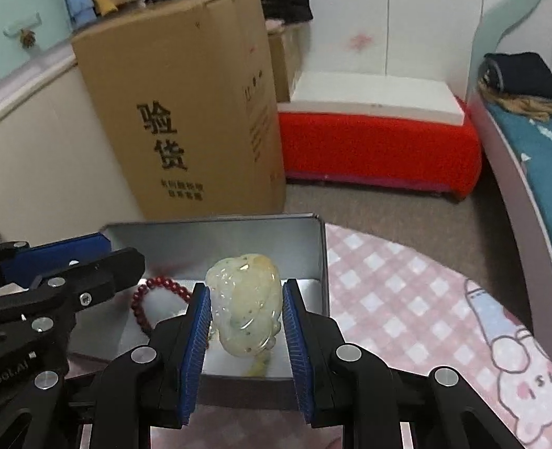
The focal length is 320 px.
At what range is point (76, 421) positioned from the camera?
0.058 meters

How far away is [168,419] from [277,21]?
3.749 ft

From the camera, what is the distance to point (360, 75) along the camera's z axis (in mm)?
1241

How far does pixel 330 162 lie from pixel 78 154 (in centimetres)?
87.6

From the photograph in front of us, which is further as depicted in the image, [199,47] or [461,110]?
[461,110]

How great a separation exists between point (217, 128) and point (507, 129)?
936 mm

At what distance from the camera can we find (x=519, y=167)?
0.751 meters

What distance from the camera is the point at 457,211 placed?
1.196 metres

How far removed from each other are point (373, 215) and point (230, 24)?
878mm

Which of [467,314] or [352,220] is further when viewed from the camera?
[352,220]

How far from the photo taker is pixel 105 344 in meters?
0.184

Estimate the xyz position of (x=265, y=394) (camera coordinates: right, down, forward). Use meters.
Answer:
(-0.003, 0.080, 0.139)

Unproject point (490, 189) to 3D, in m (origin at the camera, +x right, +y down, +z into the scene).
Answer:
(1.003, -0.154, 1.256)

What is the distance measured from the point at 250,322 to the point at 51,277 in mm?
78

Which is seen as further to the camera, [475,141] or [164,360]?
[475,141]

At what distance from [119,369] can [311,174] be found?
1242mm

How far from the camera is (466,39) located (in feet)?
3.294

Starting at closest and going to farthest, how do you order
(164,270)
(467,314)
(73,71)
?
(467,314) < (164,270) < (73,71)

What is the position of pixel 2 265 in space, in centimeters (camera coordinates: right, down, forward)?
(-12.0, 1.9, 10.5)

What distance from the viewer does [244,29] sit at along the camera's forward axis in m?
0.690

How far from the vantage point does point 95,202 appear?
88.9 centimetres

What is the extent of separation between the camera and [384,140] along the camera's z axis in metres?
1.079

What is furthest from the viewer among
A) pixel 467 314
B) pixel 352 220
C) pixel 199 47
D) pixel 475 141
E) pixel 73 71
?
pixel 352 220
